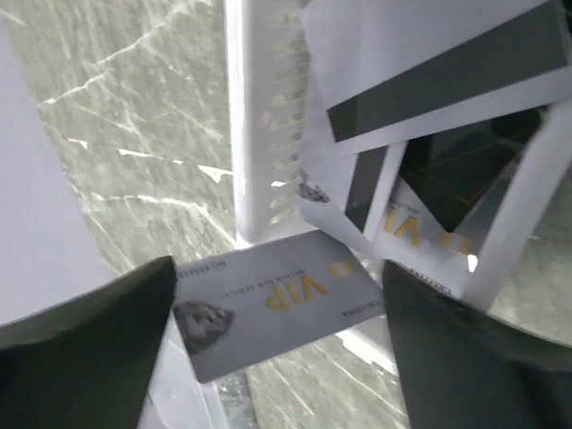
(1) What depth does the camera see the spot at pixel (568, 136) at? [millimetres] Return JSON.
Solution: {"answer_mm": 82}
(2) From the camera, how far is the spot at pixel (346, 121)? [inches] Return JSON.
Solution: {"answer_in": 5.8}
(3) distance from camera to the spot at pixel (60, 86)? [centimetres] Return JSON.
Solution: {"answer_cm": 36.2}
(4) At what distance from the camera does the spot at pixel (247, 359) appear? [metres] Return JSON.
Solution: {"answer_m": 0.131}
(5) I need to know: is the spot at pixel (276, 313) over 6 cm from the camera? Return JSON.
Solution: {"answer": true}
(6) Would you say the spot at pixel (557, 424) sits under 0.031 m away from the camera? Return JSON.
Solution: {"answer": false}
